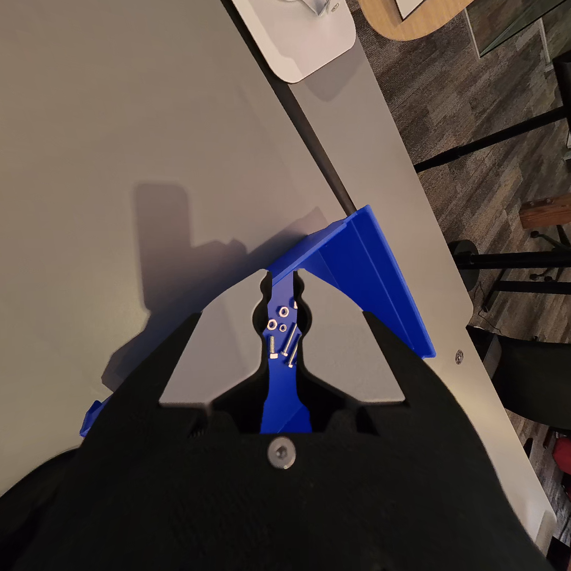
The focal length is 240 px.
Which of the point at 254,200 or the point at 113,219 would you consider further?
the point at 254,200

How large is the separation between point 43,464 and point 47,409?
47mm

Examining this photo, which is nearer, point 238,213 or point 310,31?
point 238,213

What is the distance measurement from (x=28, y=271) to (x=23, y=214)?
0.047 m

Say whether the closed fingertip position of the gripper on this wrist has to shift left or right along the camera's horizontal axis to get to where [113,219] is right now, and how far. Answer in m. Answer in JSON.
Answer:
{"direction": "left", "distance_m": 0.160}

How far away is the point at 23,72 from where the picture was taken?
191 millimetres

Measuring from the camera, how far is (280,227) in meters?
0.306

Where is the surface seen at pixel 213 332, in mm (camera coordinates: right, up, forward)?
(-26, -17, 86)

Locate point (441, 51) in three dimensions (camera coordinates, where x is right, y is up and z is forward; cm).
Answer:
(103.3, 155.1, 158.6)

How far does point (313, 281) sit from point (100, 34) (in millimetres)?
298

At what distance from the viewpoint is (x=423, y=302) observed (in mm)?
457

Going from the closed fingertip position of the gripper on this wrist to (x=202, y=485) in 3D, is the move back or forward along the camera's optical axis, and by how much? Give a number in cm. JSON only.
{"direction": "back", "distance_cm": 10.0}

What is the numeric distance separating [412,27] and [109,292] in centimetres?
34.3

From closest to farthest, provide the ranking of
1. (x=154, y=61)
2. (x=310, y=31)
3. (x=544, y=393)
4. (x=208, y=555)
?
(x=208, y=555), (x=154, y=61), (x=310, y=31), (x=544, y=393)

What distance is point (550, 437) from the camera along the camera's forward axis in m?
2.914

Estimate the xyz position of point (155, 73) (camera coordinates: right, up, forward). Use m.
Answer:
(-0.126, 0.207, 0.233)

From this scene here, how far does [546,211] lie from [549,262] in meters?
2.085

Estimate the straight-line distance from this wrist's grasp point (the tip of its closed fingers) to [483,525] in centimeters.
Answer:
12.0

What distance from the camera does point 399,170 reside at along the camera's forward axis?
1.320 ft

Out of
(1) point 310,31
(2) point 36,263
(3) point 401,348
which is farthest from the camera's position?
(1) point 310,31

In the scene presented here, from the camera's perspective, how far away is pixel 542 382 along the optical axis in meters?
0.871

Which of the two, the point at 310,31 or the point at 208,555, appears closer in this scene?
the point at 208,555

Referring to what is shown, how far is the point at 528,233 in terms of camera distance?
234.1 centimetres

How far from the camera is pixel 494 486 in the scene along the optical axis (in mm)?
49

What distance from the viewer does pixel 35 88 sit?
0.195 metres

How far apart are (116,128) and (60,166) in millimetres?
59

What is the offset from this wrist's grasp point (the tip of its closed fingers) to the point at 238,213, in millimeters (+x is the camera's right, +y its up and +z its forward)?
(-54, 78, 134)
